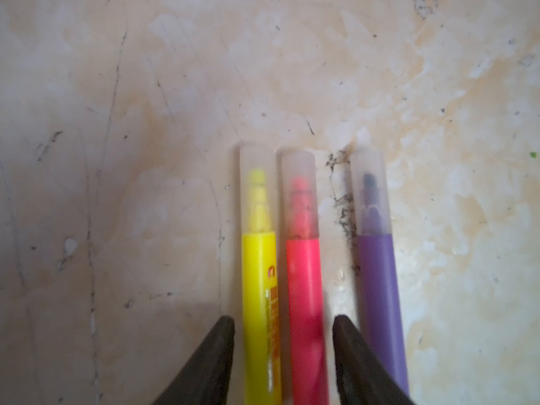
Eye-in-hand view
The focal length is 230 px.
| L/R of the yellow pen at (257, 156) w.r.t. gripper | left |
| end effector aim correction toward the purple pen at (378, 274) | 41mm right and 18mm up |
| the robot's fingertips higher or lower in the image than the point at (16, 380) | higher |
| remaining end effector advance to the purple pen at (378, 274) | 11mm |
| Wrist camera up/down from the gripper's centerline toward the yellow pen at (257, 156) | up |
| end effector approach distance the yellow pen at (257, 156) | 44mm |
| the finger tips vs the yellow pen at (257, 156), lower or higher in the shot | lower |
